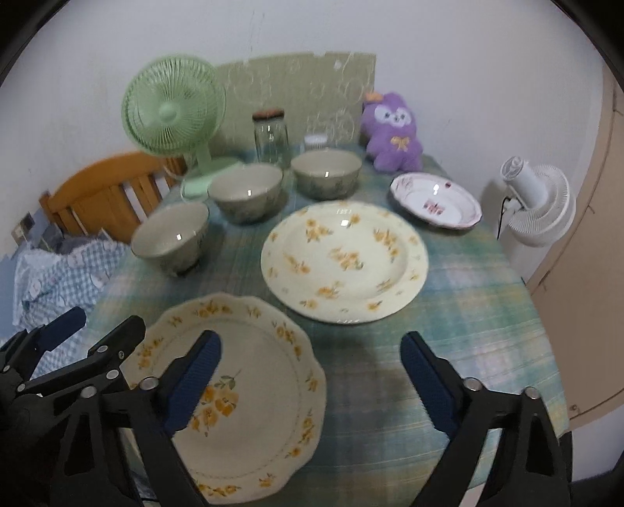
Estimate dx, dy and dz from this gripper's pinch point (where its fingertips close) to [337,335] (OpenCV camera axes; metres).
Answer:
(0.028, 0.036, 0.119)

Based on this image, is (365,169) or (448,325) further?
(365,169)

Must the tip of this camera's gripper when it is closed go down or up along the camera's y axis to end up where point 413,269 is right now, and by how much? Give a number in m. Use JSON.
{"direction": "up", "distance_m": 0.034}

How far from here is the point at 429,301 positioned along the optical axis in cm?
26.7

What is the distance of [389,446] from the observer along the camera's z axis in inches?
6.49

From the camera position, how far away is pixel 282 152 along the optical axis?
489 millimetres

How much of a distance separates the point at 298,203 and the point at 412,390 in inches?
13.56

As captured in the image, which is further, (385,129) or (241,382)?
(385,129)

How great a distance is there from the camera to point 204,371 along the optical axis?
9.0cm

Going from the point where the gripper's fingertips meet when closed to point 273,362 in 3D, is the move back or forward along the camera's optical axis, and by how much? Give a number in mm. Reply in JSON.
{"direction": "forward", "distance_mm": 91}

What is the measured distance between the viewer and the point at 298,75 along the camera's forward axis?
1.478ft

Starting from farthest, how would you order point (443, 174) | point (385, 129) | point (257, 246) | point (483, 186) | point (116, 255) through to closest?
point (116, 255) > point (483, 186) > point (443, 174) > point (385, 129) > point (257, 246)

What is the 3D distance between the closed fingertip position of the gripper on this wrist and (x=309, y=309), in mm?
105

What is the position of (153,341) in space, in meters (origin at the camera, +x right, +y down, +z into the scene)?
(-0.175, 0.082, 0.217)

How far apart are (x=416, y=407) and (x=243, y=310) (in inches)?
7.97

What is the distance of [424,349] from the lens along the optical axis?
0.091m

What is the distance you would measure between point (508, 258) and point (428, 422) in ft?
0.990

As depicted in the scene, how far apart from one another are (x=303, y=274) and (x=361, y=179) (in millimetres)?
287

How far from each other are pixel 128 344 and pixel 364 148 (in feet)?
2.138

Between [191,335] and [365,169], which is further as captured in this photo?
[365,169]

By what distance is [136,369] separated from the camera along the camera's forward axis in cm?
19.2

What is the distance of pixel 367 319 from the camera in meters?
0.222

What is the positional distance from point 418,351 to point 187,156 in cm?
75.7

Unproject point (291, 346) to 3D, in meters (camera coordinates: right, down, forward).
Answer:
(-0.018, 0.073, 0.216)

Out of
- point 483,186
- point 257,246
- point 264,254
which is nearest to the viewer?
point 264,254

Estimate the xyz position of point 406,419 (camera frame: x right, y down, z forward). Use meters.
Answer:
(0.090, 0.143, 0.180)

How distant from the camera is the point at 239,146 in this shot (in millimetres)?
597
